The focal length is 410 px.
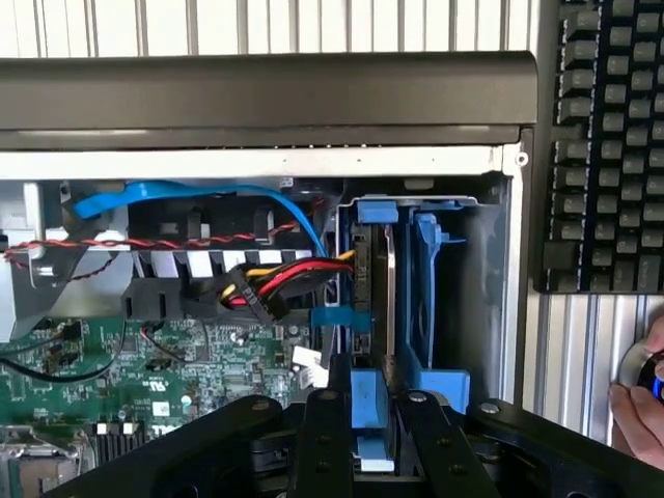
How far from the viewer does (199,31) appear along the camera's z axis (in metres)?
0.320

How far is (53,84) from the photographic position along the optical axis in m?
0.155

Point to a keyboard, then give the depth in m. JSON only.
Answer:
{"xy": [601, 144], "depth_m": 0.288}

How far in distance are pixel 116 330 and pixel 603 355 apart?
40.2 centimetres

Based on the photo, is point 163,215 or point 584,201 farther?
point 584,201

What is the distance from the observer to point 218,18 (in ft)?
1.045

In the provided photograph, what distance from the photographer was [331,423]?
8.7 centimetres

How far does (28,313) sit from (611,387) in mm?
439

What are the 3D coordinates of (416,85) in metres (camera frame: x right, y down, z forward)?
(0.032, -0.063, 0.152)

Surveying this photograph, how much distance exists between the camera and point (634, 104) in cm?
28.3

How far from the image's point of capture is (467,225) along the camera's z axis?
0.669ft

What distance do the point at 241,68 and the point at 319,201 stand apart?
83 mm

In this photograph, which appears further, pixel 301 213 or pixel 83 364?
pixel 83 364

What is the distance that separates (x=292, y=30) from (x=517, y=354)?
285 mm

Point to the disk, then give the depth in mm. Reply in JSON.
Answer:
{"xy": [387, 295], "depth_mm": 181}

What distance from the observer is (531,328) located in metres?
0.338

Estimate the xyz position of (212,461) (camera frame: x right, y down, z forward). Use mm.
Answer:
(-24, 42, 82)

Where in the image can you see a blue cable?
(209, 191)

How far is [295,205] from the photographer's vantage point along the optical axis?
21.1 cm

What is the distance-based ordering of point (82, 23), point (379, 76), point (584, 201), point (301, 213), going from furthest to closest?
point (82, 23) → point (584, 201) → point (301, 213) → point (379, 76)
